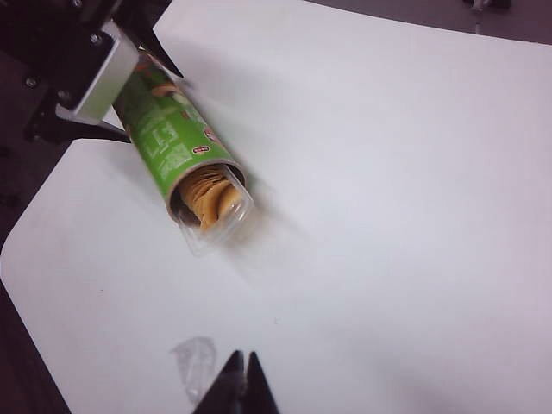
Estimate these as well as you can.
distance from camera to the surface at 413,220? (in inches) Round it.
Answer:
11 in
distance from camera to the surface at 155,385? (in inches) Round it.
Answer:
12 in
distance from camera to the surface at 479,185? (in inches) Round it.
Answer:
10 in
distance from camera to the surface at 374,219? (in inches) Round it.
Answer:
11 in
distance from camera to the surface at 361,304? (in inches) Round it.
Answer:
10 in
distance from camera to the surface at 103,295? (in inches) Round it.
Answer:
15 in
